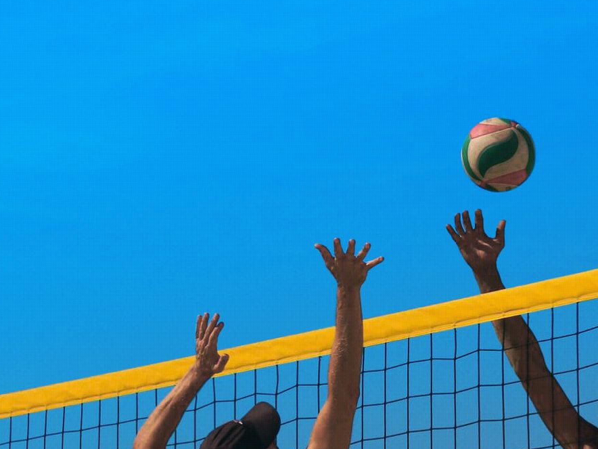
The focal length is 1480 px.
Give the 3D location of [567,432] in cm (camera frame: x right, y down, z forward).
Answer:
(106, 82, 581)

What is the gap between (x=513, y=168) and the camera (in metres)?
7.23

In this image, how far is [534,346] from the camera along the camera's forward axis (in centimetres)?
616

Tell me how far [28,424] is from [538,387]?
3.30 meters

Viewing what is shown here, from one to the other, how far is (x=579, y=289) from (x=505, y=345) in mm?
405

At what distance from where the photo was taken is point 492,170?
7257mm

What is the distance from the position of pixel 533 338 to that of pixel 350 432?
1.46 m

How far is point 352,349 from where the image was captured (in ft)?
16.7

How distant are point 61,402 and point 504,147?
2.65 m

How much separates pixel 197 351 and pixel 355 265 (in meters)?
0.83

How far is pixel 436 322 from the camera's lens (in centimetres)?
659

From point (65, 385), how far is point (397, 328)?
1.97 meters

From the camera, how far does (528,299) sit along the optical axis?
20.6 feet

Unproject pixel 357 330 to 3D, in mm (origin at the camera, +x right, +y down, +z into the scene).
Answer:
(203, 368, 5130)

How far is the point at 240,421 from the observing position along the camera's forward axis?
5025 millimetres

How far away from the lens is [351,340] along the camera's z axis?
5093mm

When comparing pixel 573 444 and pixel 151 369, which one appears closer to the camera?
pixel 573 444

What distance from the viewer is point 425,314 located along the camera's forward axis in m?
6.63

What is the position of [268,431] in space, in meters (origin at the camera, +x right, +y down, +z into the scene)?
(-0.10, 0.70, 5.04)
